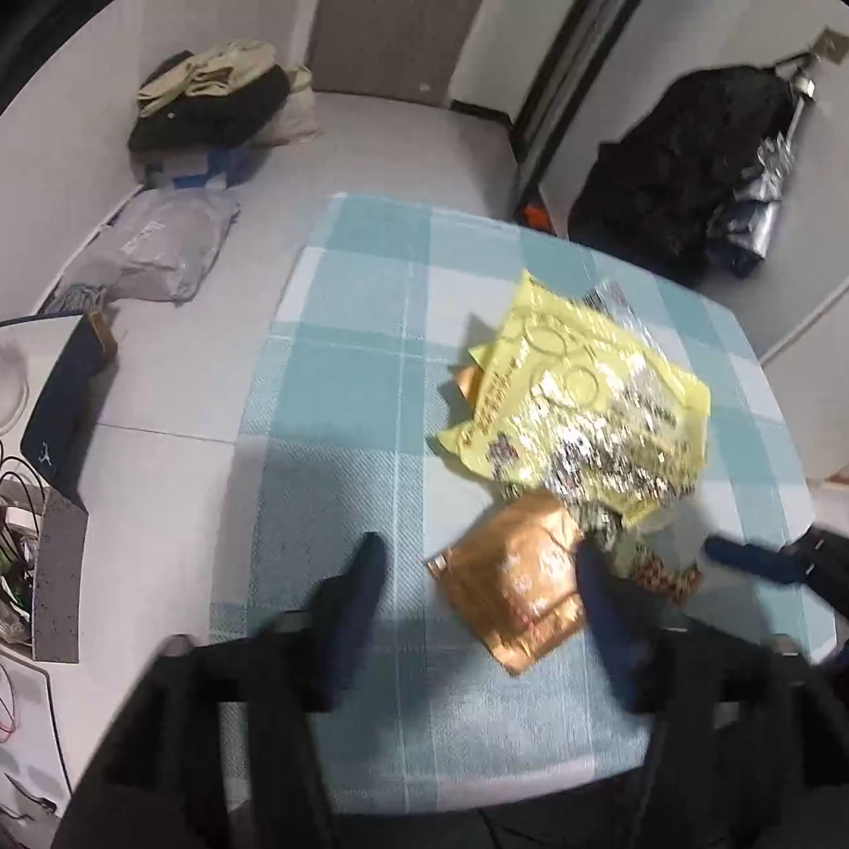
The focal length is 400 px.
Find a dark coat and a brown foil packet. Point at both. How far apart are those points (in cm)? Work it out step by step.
Dark coat: at (668, 190), depth ≈ 39.3 cm
Brown foil packet: at (524, 582), depth ≈ 15.5 cm
Offset in the image plane ≈ 43.9 cm
Depth offset = 39.3 - 15.5 = 23.8 cm
Total distance = √(offset in the image plane² + depth offset²) = √(43.9² + 23.8²) = 49.9 cm
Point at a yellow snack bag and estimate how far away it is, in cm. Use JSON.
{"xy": [583, 405], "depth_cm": 17.9}
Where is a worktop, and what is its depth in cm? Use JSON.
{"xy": [348, 418], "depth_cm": 17.8}
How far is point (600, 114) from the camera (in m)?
0.762
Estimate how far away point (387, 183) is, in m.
1.039
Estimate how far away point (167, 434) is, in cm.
51.8
